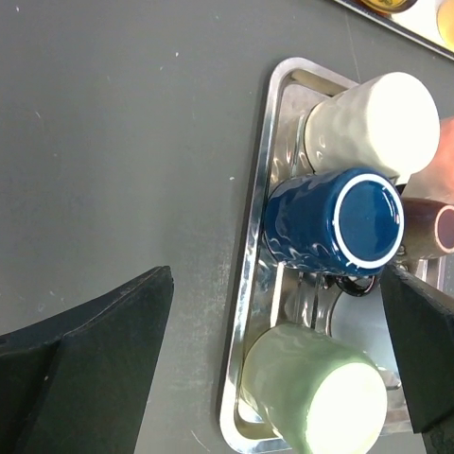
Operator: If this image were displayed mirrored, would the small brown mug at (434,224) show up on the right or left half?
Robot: Left.
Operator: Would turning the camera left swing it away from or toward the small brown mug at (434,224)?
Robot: Away from.
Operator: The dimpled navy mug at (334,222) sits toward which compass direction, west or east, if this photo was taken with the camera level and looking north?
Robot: East.
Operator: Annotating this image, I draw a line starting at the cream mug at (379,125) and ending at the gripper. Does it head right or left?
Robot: Left.
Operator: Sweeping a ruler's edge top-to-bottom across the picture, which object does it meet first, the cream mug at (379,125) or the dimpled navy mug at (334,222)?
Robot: The cream mug.
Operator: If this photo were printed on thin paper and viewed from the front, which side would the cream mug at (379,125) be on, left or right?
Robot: Right.
